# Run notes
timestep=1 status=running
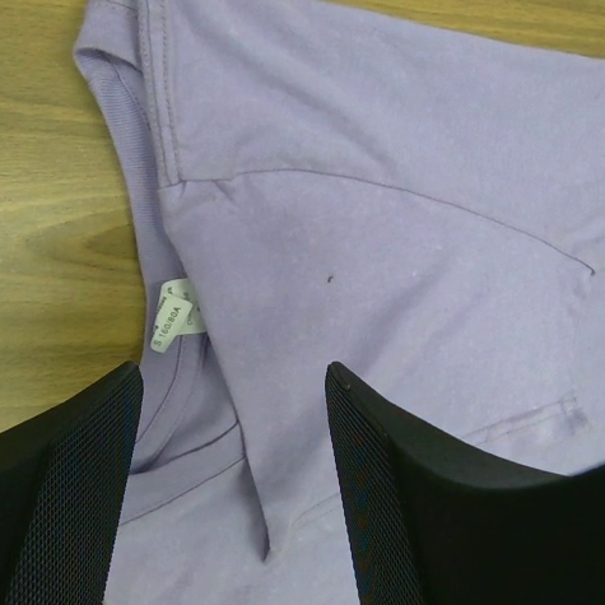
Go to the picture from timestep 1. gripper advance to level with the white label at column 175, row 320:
5cm
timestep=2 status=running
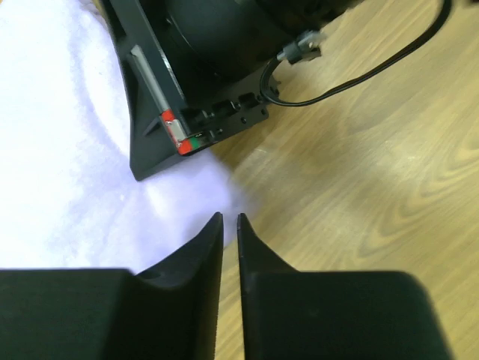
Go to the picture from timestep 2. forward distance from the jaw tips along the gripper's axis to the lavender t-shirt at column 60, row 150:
7cm
